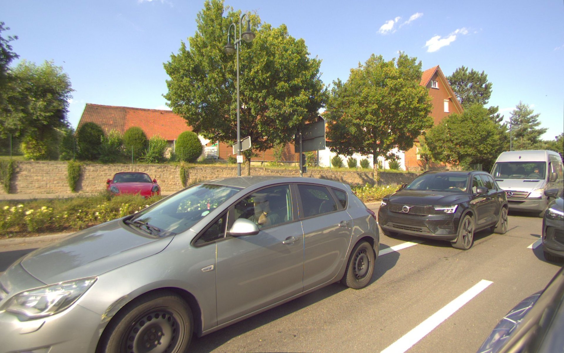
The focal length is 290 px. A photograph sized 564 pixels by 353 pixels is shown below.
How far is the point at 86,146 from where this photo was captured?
19.8 meters

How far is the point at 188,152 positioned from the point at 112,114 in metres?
23.3

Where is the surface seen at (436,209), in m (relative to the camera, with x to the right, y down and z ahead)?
(3.19, 0.70, 5.88)

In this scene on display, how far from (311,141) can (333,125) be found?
3.82 m

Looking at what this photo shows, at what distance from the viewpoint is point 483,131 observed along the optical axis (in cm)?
2223

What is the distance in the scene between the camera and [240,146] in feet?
35.3

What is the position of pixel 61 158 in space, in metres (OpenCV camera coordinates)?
(-14.43, -0.91, 19.45)

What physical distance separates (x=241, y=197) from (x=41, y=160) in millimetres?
21802

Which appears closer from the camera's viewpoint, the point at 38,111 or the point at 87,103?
the point at 38,111

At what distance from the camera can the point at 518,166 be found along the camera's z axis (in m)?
14.8

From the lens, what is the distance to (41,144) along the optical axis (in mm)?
19089

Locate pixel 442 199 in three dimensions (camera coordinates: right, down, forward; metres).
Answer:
(3.34, 0.51, 5.94)

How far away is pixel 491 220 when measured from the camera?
6819 mm

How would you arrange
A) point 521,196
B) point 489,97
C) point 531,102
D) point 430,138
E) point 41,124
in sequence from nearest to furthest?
point 521,196, point 41,124, point 430,138, point 489,97, point 531,102

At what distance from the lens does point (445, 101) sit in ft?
121

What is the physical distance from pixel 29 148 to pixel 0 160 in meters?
1.90

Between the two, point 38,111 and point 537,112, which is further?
point 537,112

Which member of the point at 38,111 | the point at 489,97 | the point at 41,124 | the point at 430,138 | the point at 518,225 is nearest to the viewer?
the point at 518,225

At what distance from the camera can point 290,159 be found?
2868 cm

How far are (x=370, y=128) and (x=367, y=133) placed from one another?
6.77 feet

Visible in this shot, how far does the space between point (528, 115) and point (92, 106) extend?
60681 millimetres

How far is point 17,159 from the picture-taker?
17628mm

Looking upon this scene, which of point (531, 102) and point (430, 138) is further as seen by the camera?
point (531, 102)
